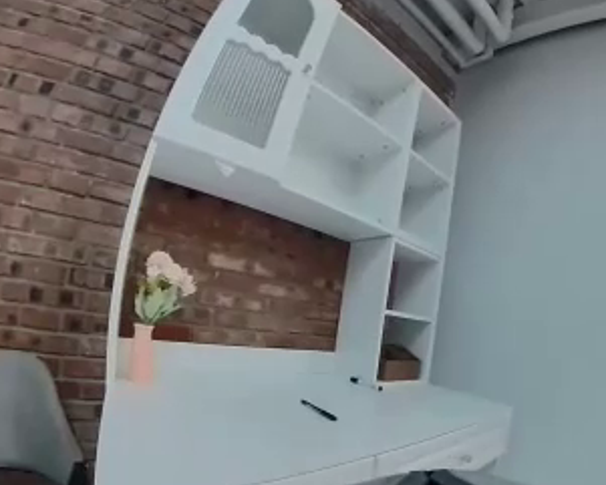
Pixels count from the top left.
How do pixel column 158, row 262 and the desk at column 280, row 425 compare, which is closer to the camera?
Pretty sure it's the desk at column 280, row 425.
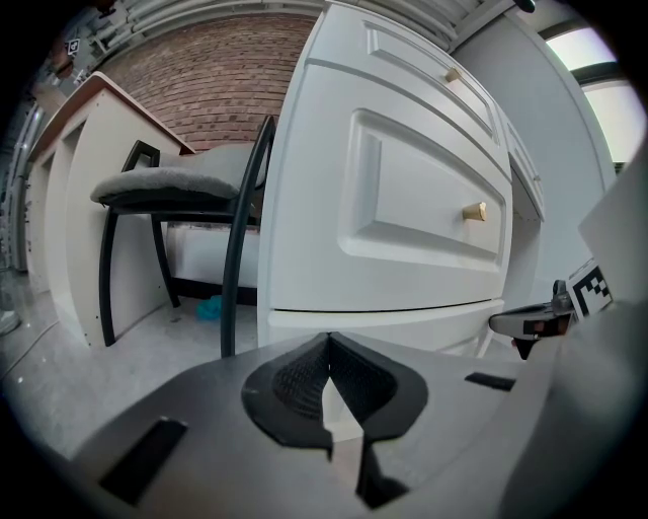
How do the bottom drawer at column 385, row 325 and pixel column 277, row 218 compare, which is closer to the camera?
Pretty sure it's pixel column 277, row 218.
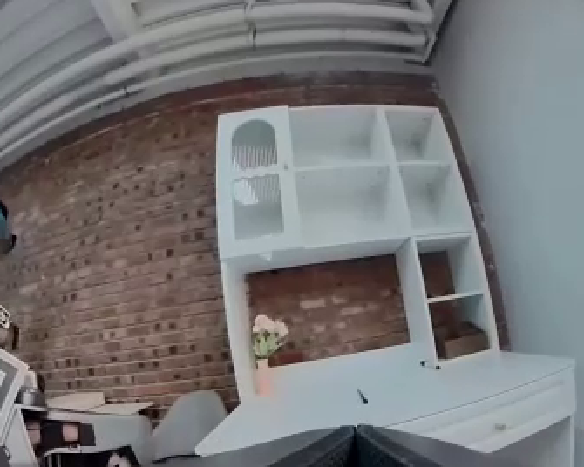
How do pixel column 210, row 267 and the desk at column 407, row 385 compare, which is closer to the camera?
Pretty sure it's the desk at column 407, row 385.
